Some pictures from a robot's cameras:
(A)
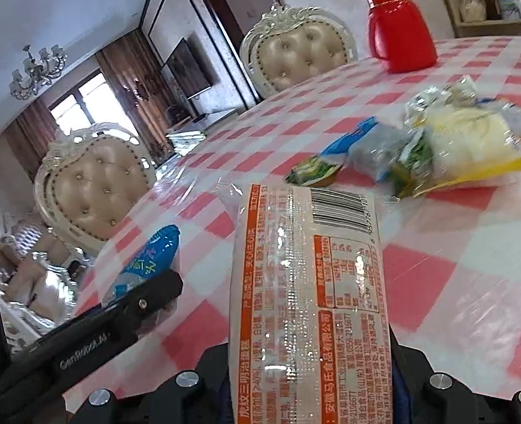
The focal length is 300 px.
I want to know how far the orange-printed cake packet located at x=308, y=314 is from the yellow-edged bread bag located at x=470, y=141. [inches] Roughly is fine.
7
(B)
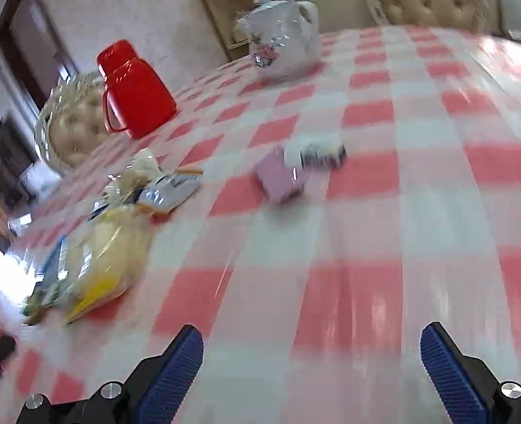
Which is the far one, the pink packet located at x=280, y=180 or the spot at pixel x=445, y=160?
pink packet located at x=280, y=180
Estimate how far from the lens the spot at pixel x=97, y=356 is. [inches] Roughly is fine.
8
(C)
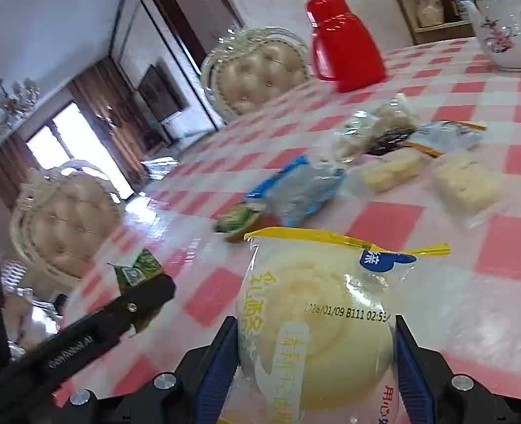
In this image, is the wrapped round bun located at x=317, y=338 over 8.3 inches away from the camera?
No
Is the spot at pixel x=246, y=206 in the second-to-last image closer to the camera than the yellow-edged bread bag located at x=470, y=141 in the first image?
No
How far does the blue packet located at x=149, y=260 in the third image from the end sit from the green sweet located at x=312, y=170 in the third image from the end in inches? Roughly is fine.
8
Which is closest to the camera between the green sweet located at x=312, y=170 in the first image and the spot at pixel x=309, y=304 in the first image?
spot at pixel x=309, y=304 in the first image
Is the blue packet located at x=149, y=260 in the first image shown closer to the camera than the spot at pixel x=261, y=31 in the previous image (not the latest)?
Yes
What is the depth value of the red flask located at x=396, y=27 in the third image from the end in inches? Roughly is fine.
21
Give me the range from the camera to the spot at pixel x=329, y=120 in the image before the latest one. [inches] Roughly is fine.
13
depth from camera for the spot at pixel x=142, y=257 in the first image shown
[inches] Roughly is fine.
8
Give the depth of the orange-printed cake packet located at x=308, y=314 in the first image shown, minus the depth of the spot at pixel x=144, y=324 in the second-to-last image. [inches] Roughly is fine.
-5
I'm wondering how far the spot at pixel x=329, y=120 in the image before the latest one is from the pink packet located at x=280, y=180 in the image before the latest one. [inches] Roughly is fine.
5
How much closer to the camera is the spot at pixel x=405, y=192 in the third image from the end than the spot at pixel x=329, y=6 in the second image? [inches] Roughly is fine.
36
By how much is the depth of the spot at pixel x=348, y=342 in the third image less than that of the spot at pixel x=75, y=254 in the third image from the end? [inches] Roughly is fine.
121
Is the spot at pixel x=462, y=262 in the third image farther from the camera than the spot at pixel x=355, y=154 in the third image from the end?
No
